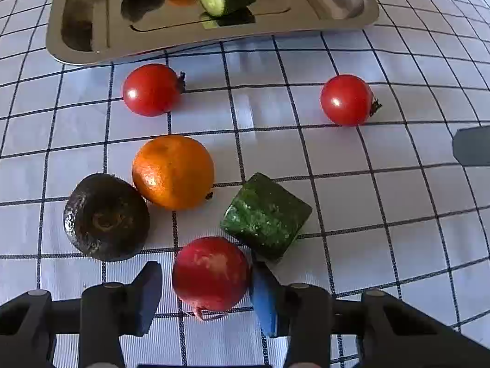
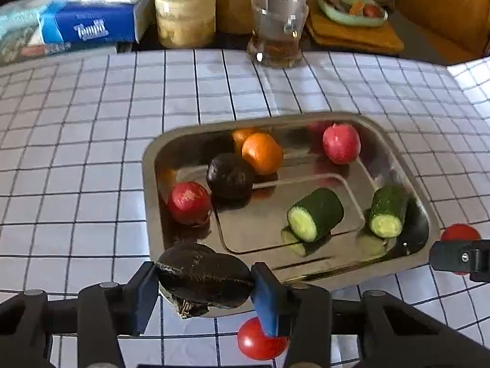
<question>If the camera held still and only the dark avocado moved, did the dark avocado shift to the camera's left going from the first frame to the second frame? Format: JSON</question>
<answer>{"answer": "no"}</answer>
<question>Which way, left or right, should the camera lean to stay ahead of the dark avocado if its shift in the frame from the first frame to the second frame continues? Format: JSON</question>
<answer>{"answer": "right"}</answer>
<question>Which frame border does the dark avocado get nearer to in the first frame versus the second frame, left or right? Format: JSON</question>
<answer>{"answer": "left"}</answer>
